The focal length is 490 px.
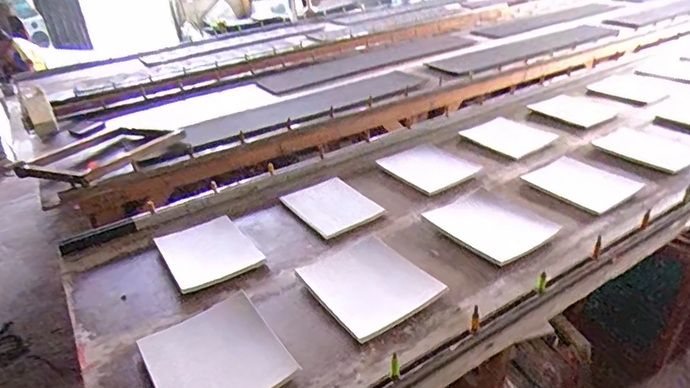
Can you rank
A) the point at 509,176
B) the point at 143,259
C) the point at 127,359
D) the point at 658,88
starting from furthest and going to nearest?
the point at 658,88
the point at 509,176
the point at 143,259
the point at 127,359

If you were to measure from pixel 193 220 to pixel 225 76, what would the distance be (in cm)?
132.4

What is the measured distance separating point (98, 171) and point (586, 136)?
159.4 centimetres

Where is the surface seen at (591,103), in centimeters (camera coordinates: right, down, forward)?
(91.7, -33.8, 183.2)

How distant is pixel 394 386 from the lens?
823mm

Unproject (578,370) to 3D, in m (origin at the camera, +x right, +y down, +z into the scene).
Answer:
(0.695, 0.526, 1.461)

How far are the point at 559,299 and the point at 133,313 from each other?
0.900 m

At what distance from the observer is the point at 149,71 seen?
266.9cm

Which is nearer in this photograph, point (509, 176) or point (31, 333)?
point (509, 176)

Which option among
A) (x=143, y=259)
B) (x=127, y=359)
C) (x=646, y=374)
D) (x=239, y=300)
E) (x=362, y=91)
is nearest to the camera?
(x=127, y=359)

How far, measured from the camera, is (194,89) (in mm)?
2419

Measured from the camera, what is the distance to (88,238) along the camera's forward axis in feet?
4.198

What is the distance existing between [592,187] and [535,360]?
0.506m

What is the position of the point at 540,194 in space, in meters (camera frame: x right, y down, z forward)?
(0.546, 0.001, 1.376)

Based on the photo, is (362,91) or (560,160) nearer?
(560,160)

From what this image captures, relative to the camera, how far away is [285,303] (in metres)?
1.066

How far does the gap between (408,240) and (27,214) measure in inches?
77.25

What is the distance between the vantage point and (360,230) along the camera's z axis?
4.177 feet

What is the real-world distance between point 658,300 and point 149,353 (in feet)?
5.376

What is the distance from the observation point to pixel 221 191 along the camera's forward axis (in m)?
1.424

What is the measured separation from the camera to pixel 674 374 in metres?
1.702

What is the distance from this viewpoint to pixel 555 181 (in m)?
1.413

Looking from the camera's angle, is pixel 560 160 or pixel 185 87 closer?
pixel 560 160
